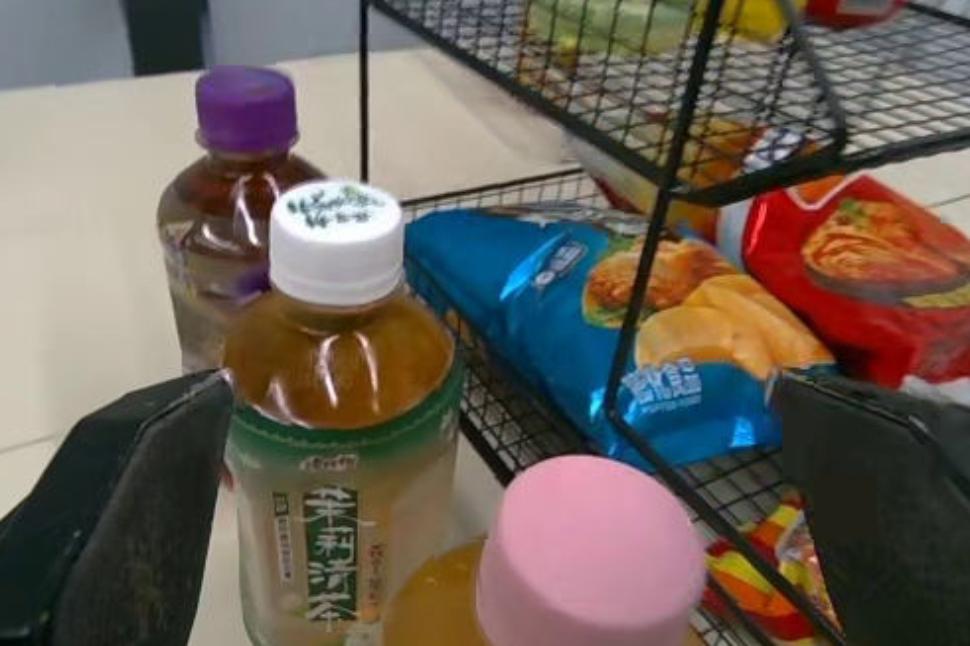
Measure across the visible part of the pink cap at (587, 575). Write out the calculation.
Actual size ≈ 2.8 cm
Endpoints: (488, 536), (688, 616)
Size in the image = √((688 − 488)² + (616 − 536)²) = 215 px
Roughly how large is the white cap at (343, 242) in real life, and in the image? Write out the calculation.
Actual size ≈ 2.9 cm
Endpoints: (271, 242), (402, 242)
Size in the image = 402 − 271 = 131 px
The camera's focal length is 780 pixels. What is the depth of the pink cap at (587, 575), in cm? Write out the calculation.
Distance = focal length × actual size / size in the image = 780 × 2.8 / 215 = 10.2 cm
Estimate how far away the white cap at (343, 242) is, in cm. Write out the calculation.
Distance = focal length × actual size / size in the image = 780 × 2.9 / 131 = 17.3 cm
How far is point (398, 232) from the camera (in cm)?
16.6
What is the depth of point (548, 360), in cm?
27.1
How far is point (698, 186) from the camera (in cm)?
17.4
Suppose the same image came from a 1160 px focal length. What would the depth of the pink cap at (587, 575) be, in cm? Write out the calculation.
Distance = focal length × actual size / size in the image = 1160 × 2.8 / 215 = 15.1 cm
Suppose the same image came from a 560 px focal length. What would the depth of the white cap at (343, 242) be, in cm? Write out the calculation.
Distance = focal length × actual size / size in the image = 560 × 2.9 / 131 = 12.4 cm
